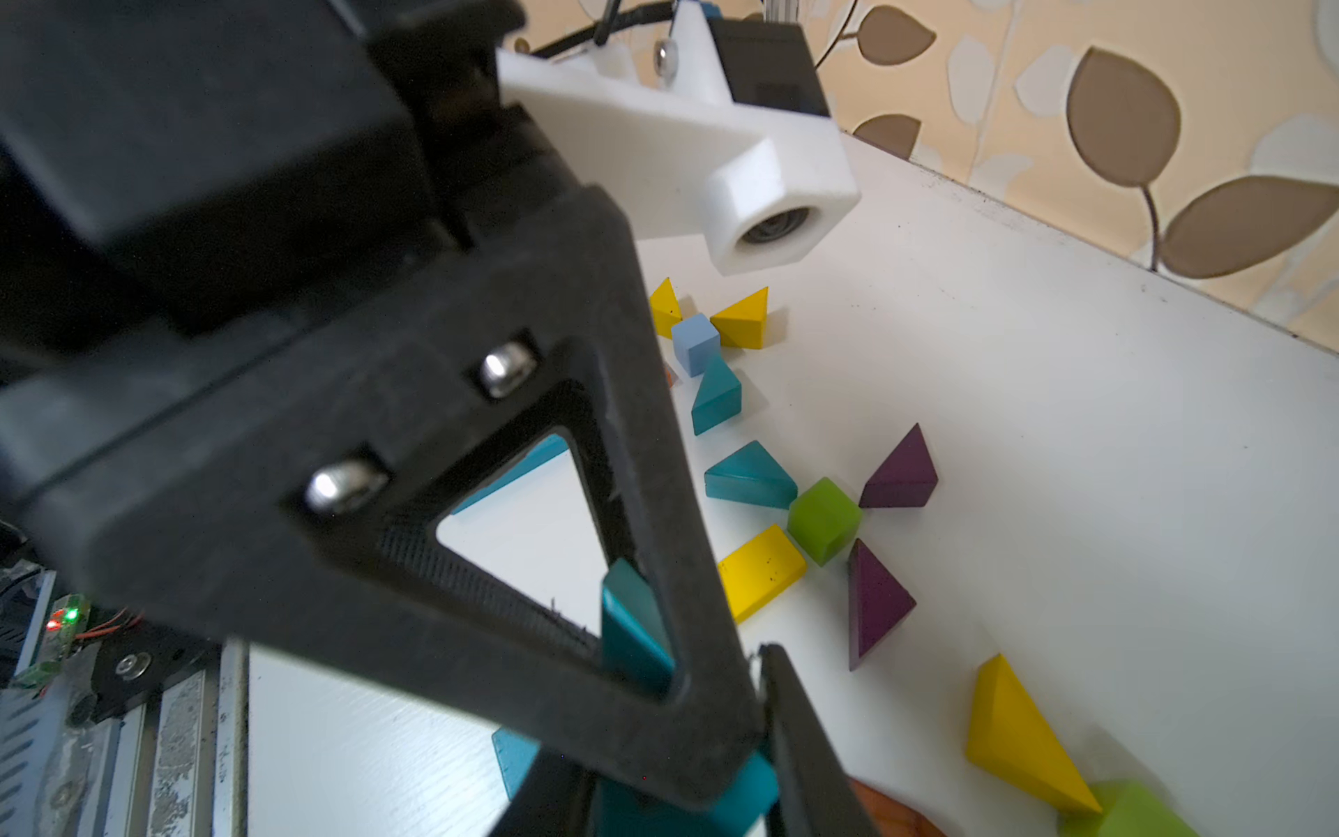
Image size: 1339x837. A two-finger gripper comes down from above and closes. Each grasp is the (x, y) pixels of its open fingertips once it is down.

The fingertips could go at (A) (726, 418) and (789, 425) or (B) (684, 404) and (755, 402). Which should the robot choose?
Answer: B

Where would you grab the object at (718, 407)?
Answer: [[689, 398], [753, 411]]

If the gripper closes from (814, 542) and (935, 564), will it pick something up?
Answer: No

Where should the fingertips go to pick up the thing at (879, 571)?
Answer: [[828, 605], [925, 621]]

